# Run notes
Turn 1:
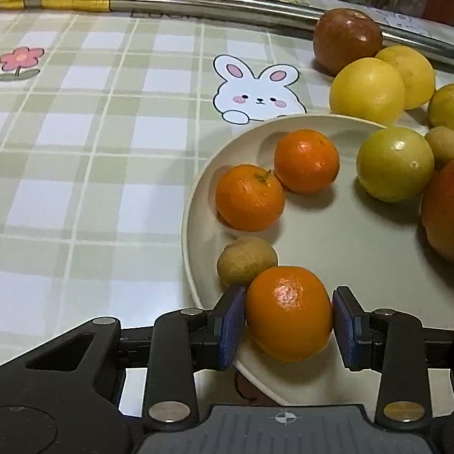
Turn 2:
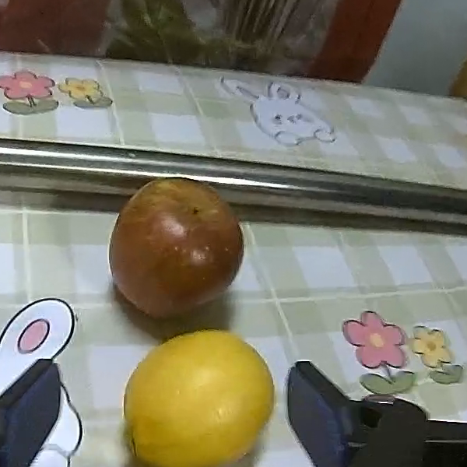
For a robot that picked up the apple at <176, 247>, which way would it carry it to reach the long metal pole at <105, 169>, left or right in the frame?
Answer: left
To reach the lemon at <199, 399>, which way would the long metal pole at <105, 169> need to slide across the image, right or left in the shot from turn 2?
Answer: right
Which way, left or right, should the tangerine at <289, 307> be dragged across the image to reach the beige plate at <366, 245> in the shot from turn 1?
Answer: right
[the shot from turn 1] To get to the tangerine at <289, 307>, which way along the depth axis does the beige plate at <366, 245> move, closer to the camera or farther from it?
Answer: closer
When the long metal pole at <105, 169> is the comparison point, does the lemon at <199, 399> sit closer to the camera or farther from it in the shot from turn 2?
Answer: closer
